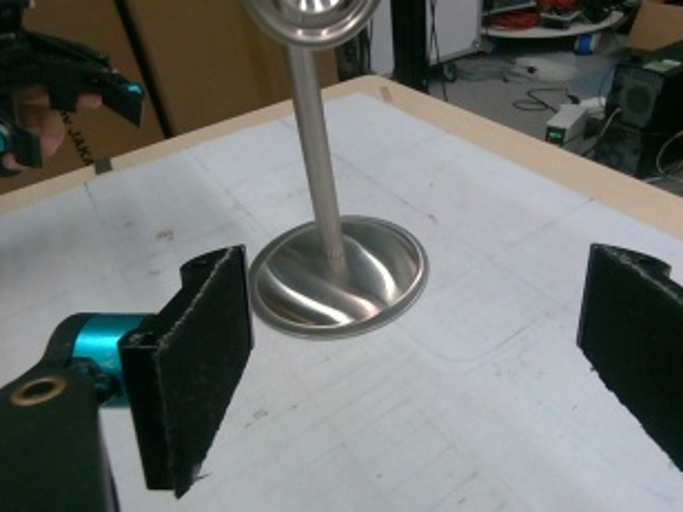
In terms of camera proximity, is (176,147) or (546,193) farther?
(176,147)

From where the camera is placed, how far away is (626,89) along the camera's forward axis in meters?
1.50

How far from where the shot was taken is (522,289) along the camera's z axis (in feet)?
1.15

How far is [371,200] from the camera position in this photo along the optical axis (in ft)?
1.55

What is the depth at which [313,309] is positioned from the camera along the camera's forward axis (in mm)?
355

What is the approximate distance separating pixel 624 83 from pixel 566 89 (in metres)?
0.89

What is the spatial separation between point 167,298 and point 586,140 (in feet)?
5.85

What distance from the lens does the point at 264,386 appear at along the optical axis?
12.33 inches

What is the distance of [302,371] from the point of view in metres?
0.32

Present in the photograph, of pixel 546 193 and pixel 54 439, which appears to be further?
pixel 546 193

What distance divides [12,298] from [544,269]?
1.449 feet

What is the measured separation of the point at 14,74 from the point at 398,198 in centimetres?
31.8

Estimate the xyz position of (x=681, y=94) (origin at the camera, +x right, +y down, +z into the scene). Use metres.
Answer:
(1.060, -0.504, 1.438)

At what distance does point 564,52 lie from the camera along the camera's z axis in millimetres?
2728

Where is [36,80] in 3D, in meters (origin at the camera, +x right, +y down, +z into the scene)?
(-0.220, -0.127, 0.357)

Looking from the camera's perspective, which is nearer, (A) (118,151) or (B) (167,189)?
(B) (167,189)

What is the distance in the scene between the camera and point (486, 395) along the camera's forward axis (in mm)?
286

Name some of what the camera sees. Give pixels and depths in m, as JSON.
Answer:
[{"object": "top disc", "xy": [311, 14], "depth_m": 0.240}]
